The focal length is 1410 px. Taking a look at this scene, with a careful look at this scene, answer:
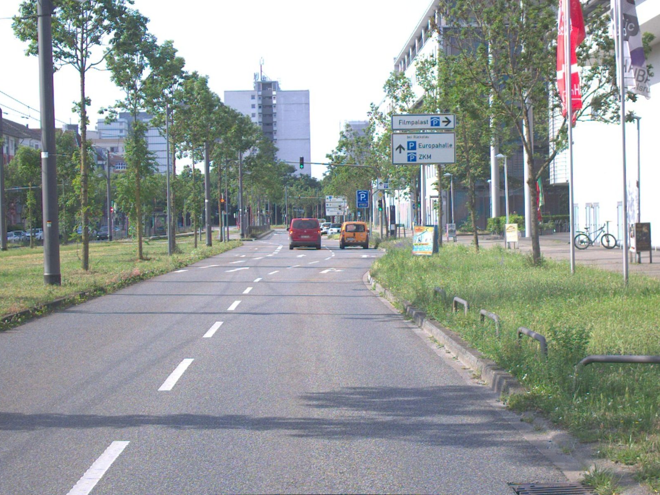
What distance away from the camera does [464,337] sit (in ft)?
58.0

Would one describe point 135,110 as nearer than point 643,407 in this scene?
No

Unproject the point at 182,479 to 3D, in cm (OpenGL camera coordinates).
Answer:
(-88, -138, -848)

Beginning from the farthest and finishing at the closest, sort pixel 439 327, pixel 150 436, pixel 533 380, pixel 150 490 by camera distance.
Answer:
pixel 439 327
pixel 533 380
pixel 150 436
pixel 150 490

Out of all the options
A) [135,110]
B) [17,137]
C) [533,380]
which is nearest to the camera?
[533,380]

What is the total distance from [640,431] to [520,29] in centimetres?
2792

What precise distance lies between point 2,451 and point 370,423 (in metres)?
2.95

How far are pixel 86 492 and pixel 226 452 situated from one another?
1.72 meters

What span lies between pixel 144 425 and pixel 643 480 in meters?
4.11

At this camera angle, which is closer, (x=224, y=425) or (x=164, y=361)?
(x=224, y=425)

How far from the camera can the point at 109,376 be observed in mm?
14140

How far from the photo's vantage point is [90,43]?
124 feet

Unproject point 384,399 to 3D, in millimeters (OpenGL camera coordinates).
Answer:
(488, -1339, -12578)

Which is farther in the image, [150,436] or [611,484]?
[150,436]

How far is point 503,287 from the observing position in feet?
85.5

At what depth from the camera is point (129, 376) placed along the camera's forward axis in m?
14.2

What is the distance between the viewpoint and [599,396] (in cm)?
1117

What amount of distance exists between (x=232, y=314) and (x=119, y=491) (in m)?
15.8

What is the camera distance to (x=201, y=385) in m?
13.5

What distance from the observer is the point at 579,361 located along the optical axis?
13357 mm

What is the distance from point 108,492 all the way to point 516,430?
149 inches

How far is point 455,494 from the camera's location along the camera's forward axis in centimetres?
808

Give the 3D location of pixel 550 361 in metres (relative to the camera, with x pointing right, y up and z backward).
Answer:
(2.04, -1.05, -13.07)
